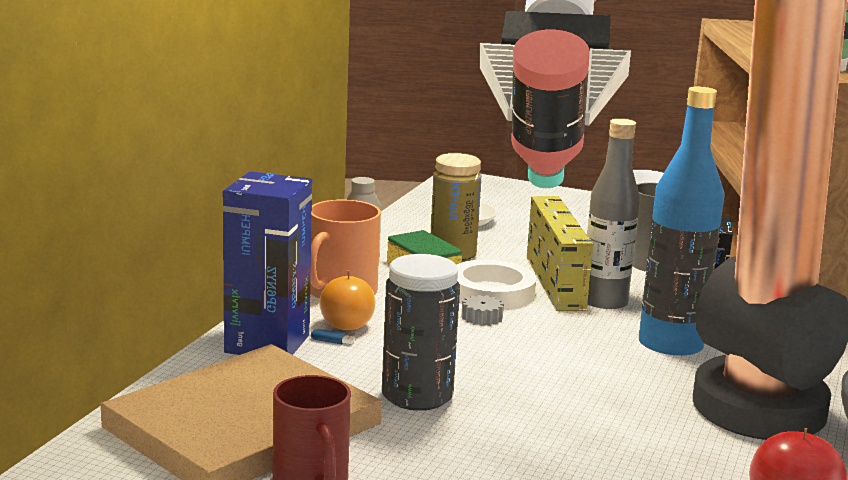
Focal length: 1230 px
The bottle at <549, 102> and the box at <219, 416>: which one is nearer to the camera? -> the bottle
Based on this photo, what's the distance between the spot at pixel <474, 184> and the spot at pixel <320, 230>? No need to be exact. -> 24 cm
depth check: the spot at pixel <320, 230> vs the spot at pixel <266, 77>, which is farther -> the spot at pixel <266, 77>
